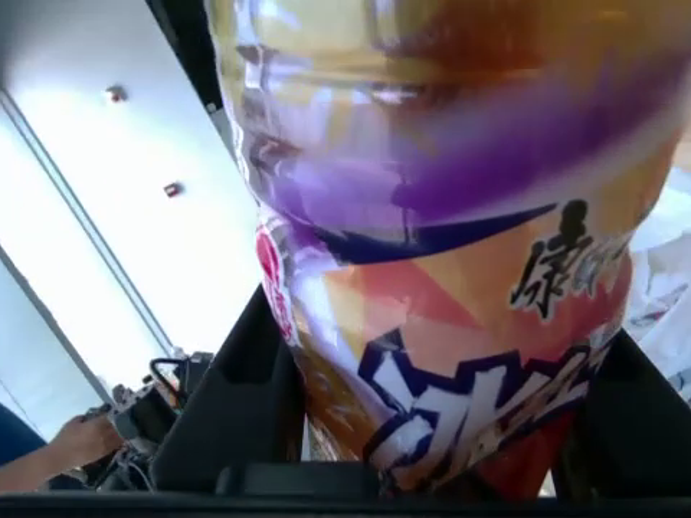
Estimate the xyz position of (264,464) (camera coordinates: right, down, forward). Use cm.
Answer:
(-1.0, 2.7, 6.2)

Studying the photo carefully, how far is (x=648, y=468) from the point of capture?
6.2 centimetres

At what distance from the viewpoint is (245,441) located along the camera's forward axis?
7.0cm

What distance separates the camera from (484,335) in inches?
2.48

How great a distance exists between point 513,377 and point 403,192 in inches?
1.30

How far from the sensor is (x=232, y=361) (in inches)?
3.34

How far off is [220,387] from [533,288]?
0.05 metres

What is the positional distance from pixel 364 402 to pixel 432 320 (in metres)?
0.02

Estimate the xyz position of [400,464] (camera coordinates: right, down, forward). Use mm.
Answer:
(9, 34, 76)

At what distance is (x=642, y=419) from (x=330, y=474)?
0.05 m

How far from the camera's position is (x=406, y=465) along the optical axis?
76 mm

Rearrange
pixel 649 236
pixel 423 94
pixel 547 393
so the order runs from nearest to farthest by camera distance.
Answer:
1. pixel 423 94
2. pixel 547 393
3. pixel 649 236

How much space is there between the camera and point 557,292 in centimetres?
6.2

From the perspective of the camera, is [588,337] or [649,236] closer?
[588,337]

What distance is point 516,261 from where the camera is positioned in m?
0.06

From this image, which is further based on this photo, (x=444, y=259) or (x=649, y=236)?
(x=649, y=236)

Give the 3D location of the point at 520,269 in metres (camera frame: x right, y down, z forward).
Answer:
(0.023, 0.001, 0.059)

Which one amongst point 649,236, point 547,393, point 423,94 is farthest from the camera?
point 649,236

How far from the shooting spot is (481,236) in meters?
0.06

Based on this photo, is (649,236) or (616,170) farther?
(649,236)

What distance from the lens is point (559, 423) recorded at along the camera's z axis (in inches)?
2.95
